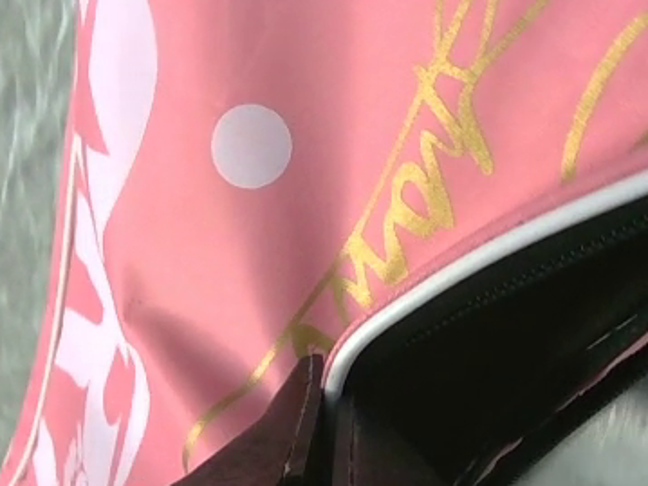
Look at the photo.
The distance between the lens and the surface at column 565, row 38 is 13.2 cm.
The distance between the lens and the surface at column 365, row 382 is 12.7 cm.
The distance between the lens and the surface at column 509, row 400 is 14.0 cm.
